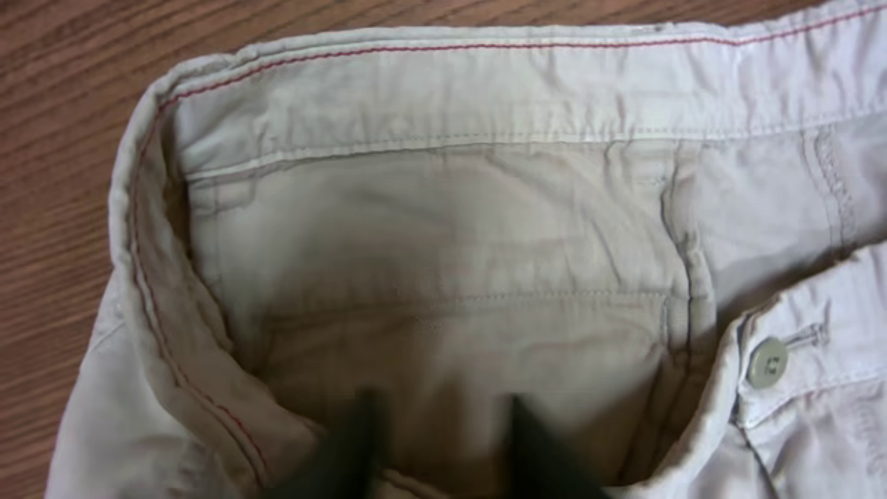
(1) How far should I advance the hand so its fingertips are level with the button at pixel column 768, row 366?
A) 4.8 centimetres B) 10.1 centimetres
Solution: A
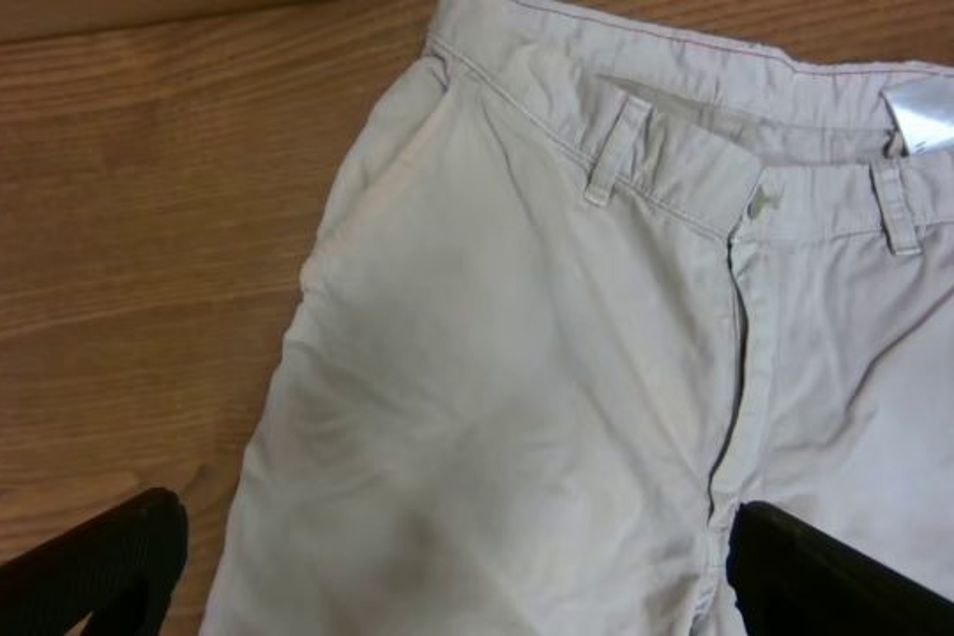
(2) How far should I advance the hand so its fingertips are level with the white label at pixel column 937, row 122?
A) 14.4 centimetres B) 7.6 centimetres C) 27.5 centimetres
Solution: C
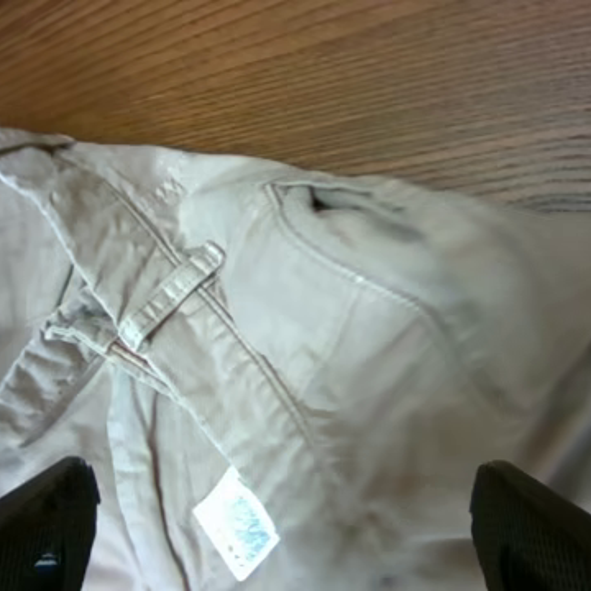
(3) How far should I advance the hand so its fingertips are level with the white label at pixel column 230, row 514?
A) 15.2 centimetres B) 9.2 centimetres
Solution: B
